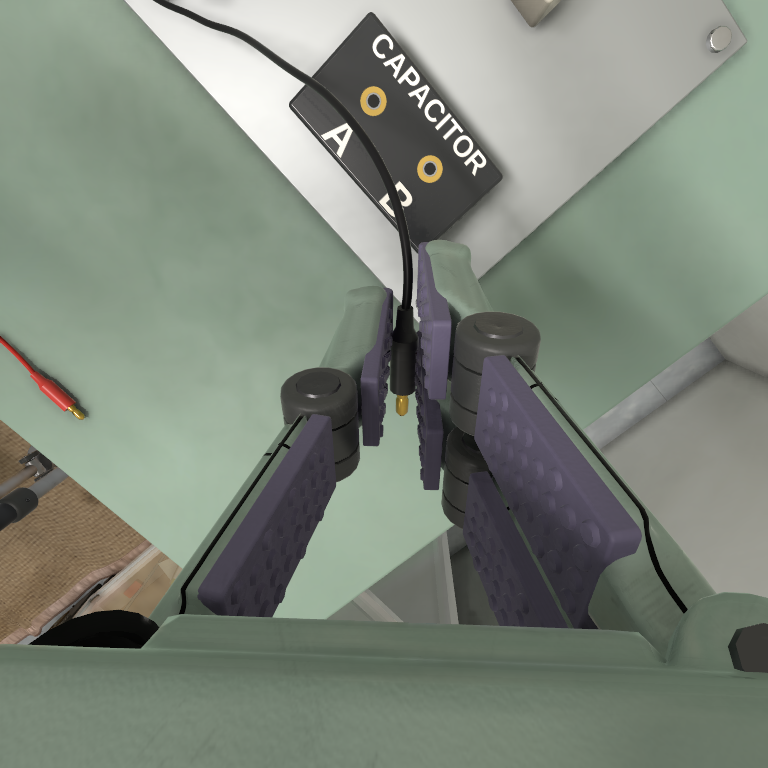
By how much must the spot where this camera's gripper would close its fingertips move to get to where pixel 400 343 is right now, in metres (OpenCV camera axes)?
(-0.001, -0.001, 0.010)

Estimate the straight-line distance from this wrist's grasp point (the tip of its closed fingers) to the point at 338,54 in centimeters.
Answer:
14.8

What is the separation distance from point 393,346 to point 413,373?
0.035ft

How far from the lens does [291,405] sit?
9.1 cm

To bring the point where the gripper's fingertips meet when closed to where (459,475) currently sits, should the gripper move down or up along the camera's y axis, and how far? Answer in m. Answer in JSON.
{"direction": "down", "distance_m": 0.029}

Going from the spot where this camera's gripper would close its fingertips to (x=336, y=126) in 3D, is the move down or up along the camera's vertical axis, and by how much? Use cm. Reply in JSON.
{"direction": "up", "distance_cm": 10.0}

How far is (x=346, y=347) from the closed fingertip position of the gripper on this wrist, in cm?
2.4

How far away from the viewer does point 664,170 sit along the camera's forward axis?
24.4 centimetres

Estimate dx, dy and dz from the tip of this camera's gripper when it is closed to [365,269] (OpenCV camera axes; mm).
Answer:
(-15, -51, 135)

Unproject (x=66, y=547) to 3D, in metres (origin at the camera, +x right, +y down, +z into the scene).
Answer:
(-0.822, 0.424, 1.284)

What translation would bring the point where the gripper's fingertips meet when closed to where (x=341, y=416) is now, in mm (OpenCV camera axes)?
(-13, 16, -37)

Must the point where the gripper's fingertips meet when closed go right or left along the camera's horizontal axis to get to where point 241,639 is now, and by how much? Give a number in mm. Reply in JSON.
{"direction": "left", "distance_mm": 18}

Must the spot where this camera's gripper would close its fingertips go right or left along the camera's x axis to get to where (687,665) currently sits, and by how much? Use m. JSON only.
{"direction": "right", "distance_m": 0.019}

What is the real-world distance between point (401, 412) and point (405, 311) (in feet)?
0.11

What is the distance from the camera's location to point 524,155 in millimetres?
241

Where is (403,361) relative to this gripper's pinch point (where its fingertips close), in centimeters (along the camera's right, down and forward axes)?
(0.0, 0.4, 1.3)

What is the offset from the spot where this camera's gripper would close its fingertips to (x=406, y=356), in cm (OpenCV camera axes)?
(0.1, 0.2, 1.2)

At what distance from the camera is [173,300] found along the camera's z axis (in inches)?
10.83

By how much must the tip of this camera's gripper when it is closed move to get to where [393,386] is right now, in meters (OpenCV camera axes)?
(-0.002, 0.011, 0.019)
